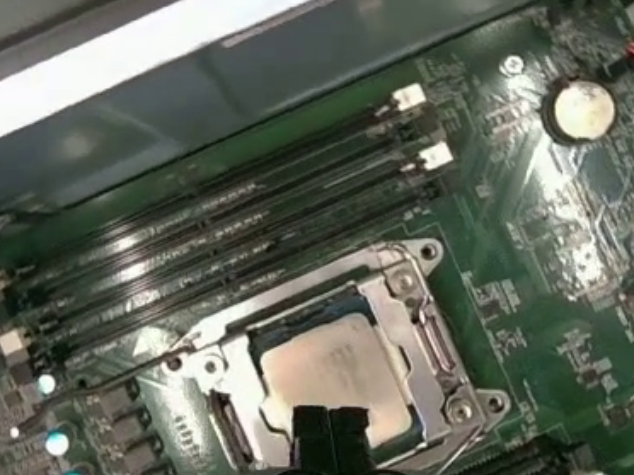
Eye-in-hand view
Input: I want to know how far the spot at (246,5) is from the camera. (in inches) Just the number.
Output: 3.2
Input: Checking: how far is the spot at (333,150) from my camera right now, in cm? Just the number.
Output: 22.8
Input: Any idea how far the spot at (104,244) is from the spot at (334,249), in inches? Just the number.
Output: 3.1
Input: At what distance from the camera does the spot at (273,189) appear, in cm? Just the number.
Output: 22.9
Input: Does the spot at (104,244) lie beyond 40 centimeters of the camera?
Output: Nope.
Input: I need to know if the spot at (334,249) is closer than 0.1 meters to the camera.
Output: Nope.
